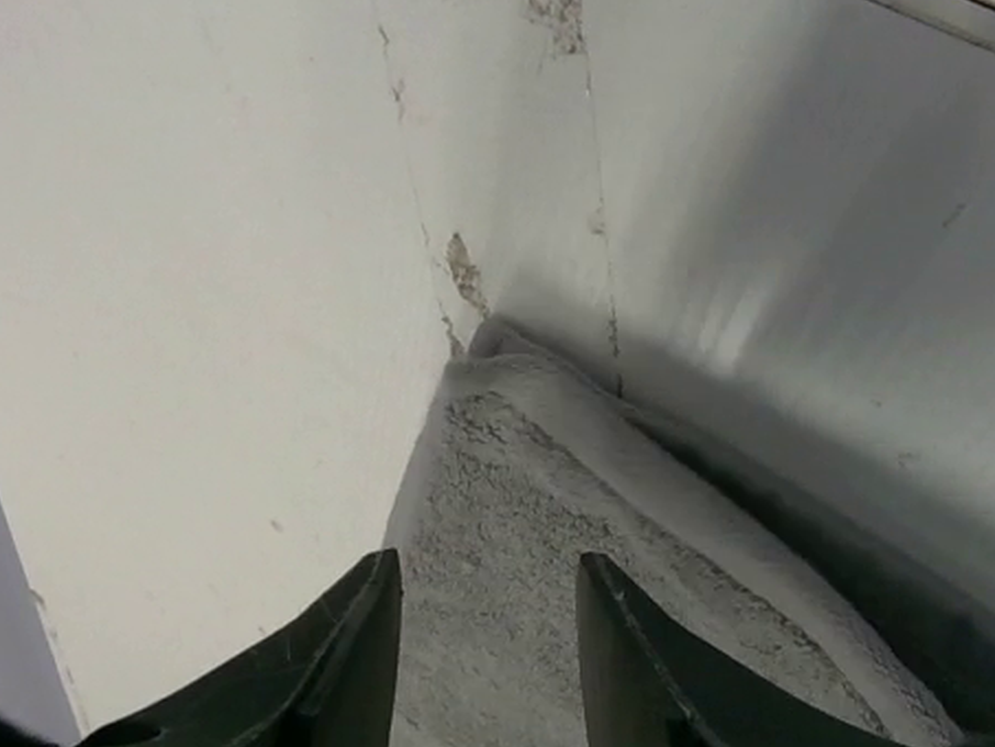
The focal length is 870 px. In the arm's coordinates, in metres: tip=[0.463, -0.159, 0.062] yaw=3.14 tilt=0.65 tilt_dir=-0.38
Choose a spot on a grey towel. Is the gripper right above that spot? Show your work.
Grey towel: at (532, 475)
Going straight down, the gripper lands at: (597, 451)
Offset right in the picture ≈ -0.020 m
Offset up in the picture ≈ -0.020 m
Picture right, in the arm's axes = (cos(yaw), sin(yaw)) = (cos(3.14), sin(3.14)) = (-1.000, 0.002)
Picture up, in the arm's axes = (-sin(yaw), cos(yaw)) = (-0.002, -1.000)
Move = offset right × picture right + offset up × picture up = -0.020 × (-1.000, 0.002) + (-0.020) × (-0.002, -1.000) = (0.020, 0.020) m
Target = tip + move = (0.463, -0.159) + (0.020, 0.020) = (0.483, -0.139) m
Distance to move = √(0.020² + 0.020²) = 0.028 m
Lined up (within 0.02 m)? 0.028 ≥ 0.02, so no
